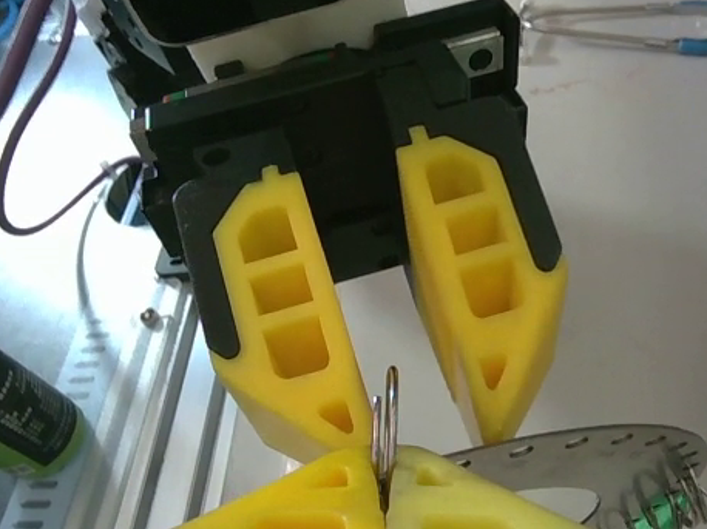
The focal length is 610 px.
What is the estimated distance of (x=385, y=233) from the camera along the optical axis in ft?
0.562

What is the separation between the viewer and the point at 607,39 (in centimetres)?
47.4

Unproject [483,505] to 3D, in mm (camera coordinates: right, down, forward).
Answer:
(16, 29, 72)

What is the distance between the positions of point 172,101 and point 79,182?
417 mm

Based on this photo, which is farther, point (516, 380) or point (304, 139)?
point (304, 139)

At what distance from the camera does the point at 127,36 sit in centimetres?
33.3

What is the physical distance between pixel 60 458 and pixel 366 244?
0.268 m

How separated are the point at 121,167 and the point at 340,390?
46.1 cm

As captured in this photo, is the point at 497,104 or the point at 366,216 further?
the point at 366,216

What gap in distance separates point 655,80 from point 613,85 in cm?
2.9

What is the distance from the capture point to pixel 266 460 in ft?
1.081

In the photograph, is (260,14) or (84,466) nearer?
(260,14)

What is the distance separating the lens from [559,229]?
0.379 metres

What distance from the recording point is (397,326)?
0.362 metres

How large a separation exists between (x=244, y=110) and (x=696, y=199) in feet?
1.088

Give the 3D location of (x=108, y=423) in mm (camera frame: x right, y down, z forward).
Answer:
(-146, 95, 366)

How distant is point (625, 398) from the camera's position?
30.5cm

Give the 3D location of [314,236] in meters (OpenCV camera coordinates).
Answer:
(-0.008, -0.006, 0.122)

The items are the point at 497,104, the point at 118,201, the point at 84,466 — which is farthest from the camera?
the point at 118,201

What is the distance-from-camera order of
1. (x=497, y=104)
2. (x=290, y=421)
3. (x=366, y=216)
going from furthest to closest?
(x=366, y=216) > (x=497, y=104) > (x=290, y=421)

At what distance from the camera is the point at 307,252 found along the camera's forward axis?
0.394ft

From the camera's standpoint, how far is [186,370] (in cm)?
37.8

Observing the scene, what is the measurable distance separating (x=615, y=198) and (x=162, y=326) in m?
0.305
